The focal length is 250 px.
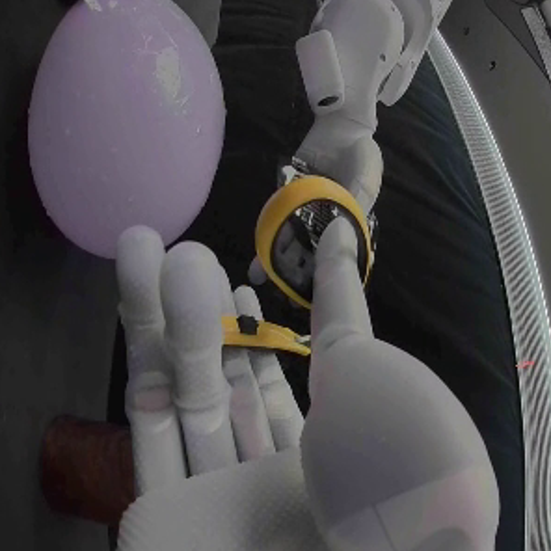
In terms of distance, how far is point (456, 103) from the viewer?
4.931ft

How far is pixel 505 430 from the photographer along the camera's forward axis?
30.60 inches

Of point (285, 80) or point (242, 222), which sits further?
point (285, 80)

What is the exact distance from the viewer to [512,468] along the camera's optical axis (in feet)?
2.338

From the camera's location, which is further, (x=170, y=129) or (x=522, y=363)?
(x=522, y=363)

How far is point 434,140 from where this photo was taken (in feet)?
4.164

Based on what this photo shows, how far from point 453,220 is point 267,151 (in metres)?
0.965

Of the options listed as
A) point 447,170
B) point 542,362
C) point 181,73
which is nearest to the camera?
point 181,73

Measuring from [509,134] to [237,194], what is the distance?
1.695 metres

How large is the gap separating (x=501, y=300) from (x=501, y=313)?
2.72 inches

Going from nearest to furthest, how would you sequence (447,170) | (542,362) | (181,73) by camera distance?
(181,73) < (542,362) < (447,170)

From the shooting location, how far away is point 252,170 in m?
0.864

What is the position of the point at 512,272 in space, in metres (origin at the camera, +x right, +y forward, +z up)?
(1.337, 1.020, 0.076)

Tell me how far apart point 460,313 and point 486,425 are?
0.451 metres

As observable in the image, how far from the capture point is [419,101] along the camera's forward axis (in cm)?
138.0

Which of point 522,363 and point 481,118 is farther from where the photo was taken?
point 481,118

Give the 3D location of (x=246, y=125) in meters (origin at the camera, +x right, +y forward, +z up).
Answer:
(-0.122, 0.923, 0.458)

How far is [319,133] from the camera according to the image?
9.55 inches

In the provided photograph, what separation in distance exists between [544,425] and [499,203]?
3.591 feet

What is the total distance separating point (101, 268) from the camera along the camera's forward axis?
291 mm

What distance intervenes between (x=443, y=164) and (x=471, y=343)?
2.809ft

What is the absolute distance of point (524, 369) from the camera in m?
0.863

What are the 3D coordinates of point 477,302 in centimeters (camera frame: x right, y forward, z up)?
(98.5, 97.0, -7.2)
